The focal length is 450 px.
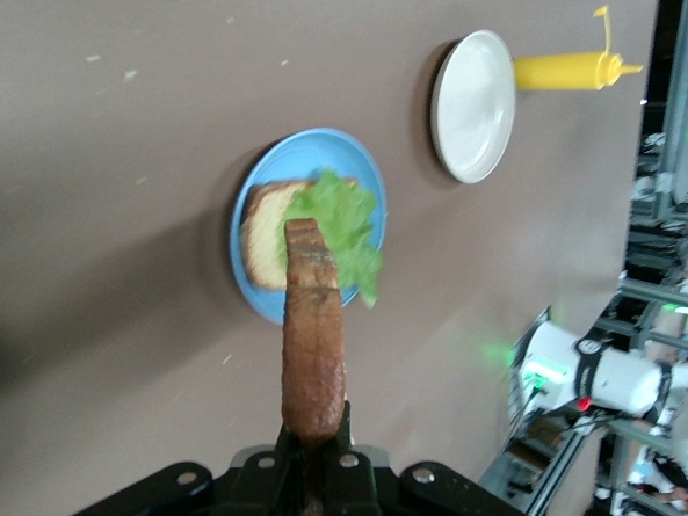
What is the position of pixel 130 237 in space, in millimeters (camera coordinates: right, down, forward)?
(-167, -16, 351)

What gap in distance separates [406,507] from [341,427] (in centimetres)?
3.7

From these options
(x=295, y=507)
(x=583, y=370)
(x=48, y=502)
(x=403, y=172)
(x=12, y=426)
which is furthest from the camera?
(x=583, y=370)

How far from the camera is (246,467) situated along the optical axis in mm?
115

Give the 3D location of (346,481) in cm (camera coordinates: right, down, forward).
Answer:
(0.1, 5.3, 10.7)

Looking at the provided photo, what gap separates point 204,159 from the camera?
0.38 metres

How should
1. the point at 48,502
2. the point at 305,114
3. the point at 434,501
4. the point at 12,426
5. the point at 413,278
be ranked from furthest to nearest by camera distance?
the point at 413,278, the point at 305,114, the point at 48,502, the point at 12,426, the point at 434,501

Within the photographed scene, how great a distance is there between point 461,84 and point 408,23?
0.409 ft

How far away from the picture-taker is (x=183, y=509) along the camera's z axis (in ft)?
0.34

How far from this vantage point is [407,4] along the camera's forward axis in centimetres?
50.8

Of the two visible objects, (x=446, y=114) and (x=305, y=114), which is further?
(x=446, y=114)

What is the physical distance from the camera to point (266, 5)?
1.277ft

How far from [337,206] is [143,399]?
0.24 m

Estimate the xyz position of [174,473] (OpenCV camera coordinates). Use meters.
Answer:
(-0.041, 0.053, 0.109)

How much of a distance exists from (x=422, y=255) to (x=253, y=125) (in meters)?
0.32

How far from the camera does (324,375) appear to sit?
0.438ft

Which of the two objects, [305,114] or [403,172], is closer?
[305,114]

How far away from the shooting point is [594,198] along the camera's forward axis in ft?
3.69

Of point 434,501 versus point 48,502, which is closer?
point 434,501

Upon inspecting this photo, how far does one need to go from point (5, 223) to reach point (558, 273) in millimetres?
1058

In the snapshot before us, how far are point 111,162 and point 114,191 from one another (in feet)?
0.07

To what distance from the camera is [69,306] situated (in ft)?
1.08

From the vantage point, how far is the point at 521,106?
2.444 ft
